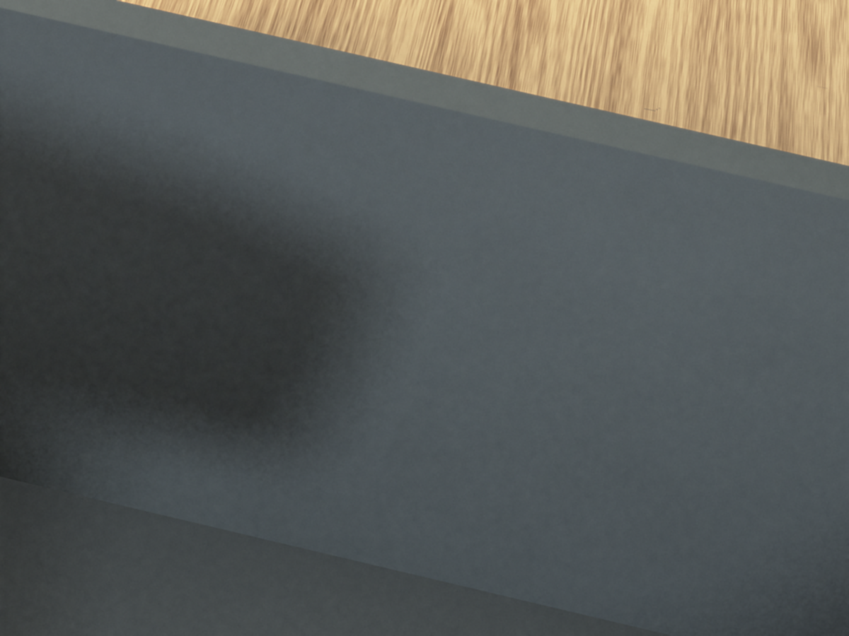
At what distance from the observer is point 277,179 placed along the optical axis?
33.0cm

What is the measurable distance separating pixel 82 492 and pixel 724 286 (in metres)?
0.190

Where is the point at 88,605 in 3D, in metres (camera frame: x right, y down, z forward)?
(-0.083, 0.071, 0.423)

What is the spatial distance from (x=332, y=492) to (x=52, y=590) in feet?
0.244

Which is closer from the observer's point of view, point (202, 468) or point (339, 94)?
point (339, 94)

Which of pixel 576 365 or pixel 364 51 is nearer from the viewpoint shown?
pixel 576 365

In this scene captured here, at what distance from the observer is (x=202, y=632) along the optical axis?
422 mm

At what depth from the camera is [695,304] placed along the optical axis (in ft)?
1.097

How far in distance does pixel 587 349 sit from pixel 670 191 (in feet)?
0.169

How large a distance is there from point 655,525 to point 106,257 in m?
0.140

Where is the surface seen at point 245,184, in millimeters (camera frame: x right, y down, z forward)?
(-35, -26, 333)

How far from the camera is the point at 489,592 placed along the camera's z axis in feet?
1.436

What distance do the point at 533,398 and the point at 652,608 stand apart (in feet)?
0.284

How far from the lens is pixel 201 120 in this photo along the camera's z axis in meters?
0.322

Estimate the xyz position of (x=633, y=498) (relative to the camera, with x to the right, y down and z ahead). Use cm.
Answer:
(4.8, 4.1, 39.1)

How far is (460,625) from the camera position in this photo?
1.415ft

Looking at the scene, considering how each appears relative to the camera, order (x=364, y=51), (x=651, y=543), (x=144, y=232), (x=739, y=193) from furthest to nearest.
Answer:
(x=364, y=51) > (x=651, y=543) > (x=144, y=232) > (x=739, y=193)

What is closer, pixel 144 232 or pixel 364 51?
pixel 144 232

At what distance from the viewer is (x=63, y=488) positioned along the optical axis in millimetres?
440

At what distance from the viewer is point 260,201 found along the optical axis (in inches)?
13.25

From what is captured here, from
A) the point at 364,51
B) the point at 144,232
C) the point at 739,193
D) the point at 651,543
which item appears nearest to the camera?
the point at 739,193

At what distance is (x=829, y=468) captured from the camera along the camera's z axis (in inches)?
14.46

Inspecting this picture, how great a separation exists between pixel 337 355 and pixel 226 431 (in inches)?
1.84
